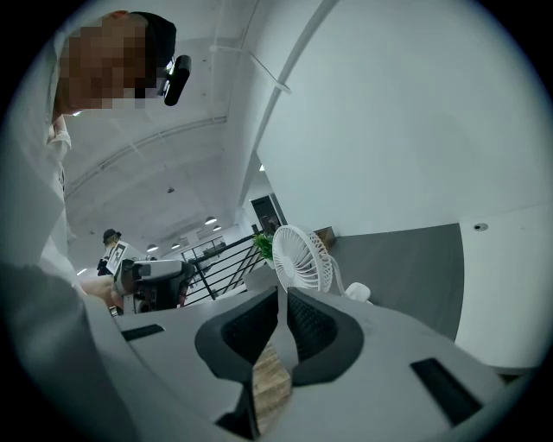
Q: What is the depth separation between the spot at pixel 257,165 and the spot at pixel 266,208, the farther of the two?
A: 3.10 m
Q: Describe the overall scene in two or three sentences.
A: A fisheye view shows a bright indoor space with white walls and a high white ceiling with lights. A gripper with black jaws is in the foreground, with a white fan and a bit of greenery beyond it. A person in a light top with a blurred face leans in at the left, and another person is in the background.
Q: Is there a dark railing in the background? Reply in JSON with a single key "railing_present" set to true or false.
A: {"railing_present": true}
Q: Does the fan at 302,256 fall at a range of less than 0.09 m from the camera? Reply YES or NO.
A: NO
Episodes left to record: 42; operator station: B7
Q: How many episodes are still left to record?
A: There are 42 episodes left to record.
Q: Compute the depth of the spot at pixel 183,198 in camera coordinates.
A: 4.35 m
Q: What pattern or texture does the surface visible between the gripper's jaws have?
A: Wood grain
